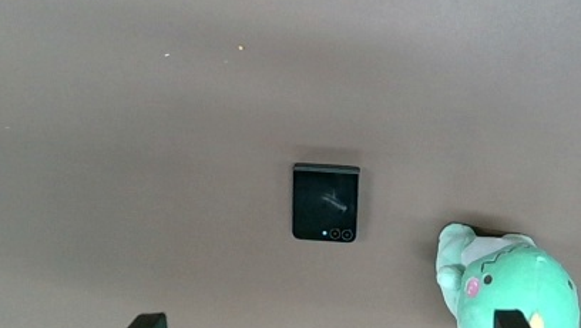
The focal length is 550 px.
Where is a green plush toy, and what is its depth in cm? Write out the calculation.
Location: (486, 274)
Endpoints: (455, 315), (567, 273)
Apparent span = √((567 − 455)² + (315 − 273)²) = 120 px
Actual span ≈ 10.2 cm
Depth = focal length × actual span / apparent span = 550 × 10.2 / 120 = 46.8 cm
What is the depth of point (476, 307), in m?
0.455
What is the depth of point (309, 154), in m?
0.602
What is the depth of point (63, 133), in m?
0.613
